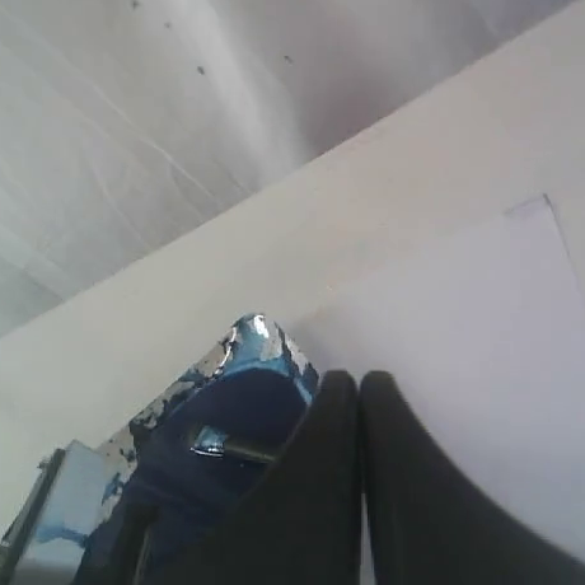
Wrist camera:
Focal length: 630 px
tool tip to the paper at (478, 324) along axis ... 27.1 cm.
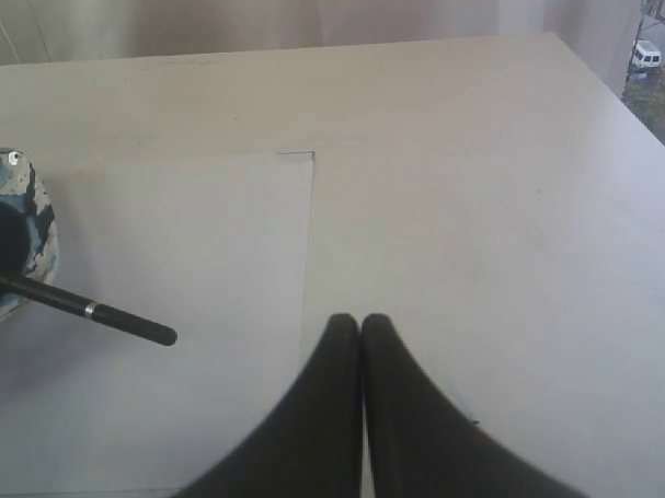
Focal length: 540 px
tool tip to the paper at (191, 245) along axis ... 26.2 cm.
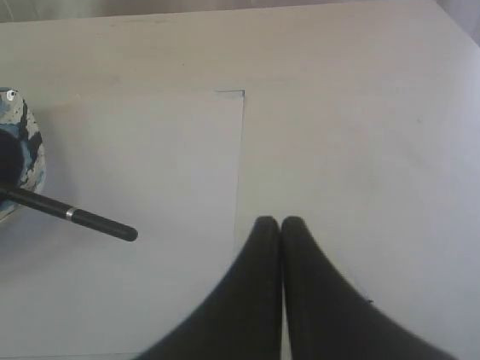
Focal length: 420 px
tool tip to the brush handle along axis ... 17.3 cm.
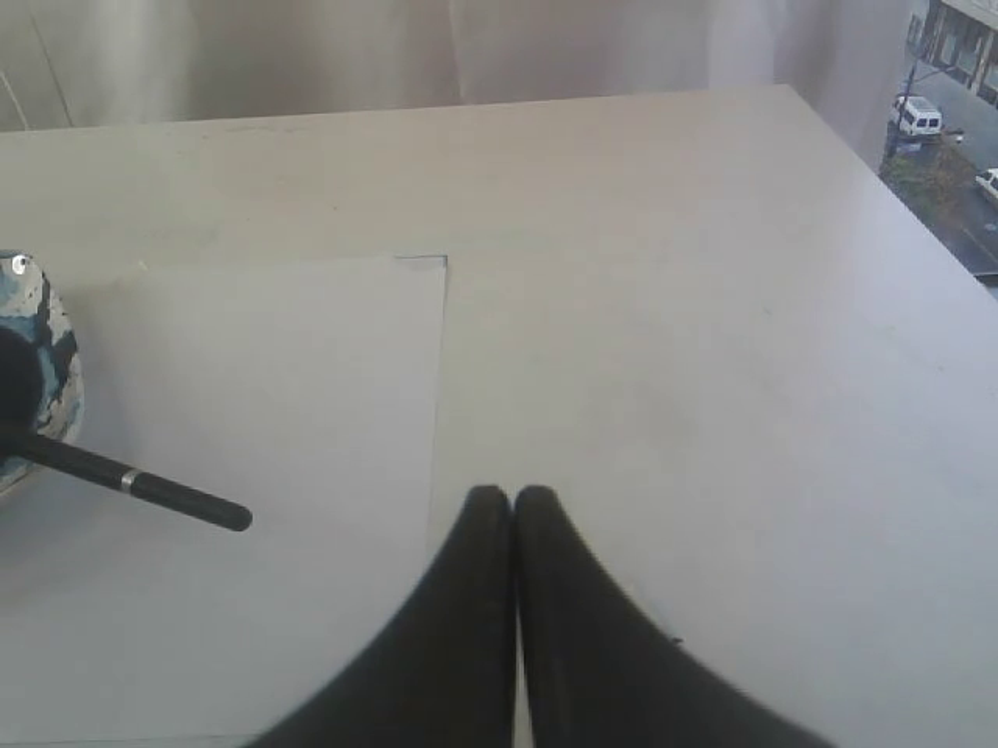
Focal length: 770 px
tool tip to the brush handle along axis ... 17.6 cm.
